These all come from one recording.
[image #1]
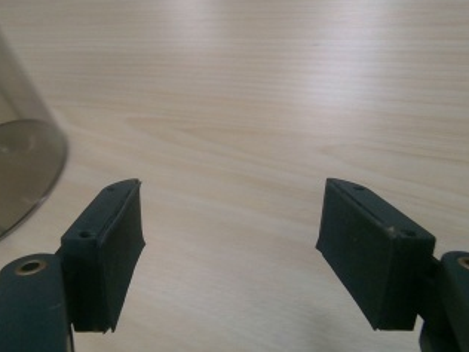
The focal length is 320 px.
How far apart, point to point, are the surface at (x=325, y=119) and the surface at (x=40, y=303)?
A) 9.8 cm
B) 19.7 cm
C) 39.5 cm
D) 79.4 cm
B
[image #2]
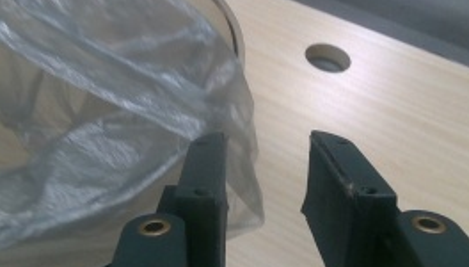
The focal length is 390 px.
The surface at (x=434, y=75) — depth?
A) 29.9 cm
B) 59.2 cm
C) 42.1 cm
C
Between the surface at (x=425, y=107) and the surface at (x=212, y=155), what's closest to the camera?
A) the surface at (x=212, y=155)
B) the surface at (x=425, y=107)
A
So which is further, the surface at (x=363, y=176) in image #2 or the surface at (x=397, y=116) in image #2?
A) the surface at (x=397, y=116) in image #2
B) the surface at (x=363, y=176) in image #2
A
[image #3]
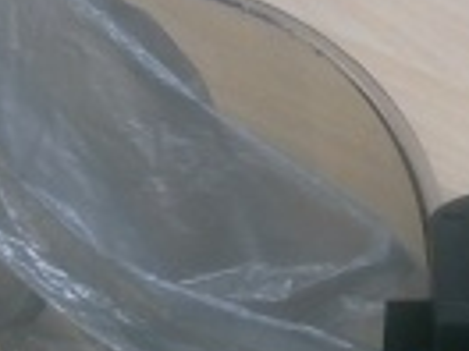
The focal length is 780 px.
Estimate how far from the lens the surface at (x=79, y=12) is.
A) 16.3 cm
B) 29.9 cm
A
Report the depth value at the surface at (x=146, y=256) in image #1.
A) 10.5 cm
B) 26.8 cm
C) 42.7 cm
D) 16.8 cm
D
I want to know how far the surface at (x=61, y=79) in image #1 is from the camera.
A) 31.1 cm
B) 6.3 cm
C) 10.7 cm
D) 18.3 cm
A
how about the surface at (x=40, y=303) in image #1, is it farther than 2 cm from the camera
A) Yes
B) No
A
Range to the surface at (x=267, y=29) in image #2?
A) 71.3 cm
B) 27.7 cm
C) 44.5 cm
C
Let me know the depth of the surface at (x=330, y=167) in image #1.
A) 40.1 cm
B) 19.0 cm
B
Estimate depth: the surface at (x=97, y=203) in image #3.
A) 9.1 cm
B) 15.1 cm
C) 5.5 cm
B
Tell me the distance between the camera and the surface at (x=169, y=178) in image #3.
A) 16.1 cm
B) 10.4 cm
A
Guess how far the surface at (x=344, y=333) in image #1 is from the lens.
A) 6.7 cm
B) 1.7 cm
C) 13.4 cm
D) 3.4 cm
C
